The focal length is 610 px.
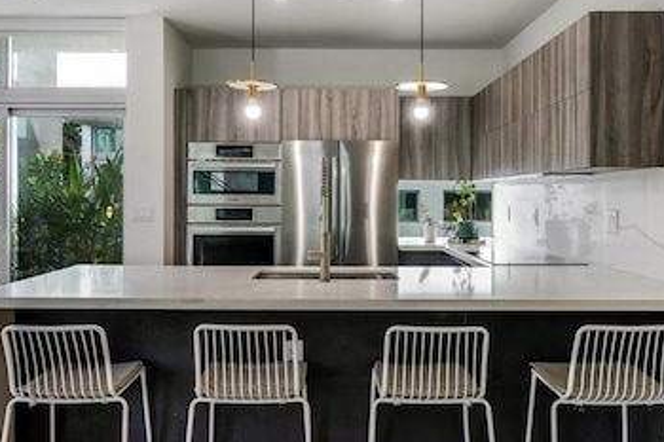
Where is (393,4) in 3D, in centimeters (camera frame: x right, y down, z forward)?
(42, -147, 410)

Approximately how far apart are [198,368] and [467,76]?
4.04 metres

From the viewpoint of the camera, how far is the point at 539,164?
134 inches

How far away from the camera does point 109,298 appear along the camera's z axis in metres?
2.30

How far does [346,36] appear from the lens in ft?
16.2

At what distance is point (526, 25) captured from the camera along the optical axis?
181 inches

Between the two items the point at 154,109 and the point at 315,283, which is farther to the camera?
the point at 154,109

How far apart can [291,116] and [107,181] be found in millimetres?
1526

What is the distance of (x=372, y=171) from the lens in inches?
187

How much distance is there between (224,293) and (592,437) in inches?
66.0

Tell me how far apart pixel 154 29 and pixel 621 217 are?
3415 mm

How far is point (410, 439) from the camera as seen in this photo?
265 cm

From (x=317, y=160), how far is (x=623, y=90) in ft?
8.07

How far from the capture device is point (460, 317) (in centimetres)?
259

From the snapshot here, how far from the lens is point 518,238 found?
15.5 feet

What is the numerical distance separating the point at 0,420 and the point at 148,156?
7.77ft

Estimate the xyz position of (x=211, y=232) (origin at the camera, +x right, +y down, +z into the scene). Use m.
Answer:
(-0.93, 0.08, 4.77)

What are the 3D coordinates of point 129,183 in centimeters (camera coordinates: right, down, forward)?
(-150, -29, 456)

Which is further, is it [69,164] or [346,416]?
[69,164]

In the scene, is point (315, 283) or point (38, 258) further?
point (38, 258)

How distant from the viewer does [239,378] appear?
225 centimetres
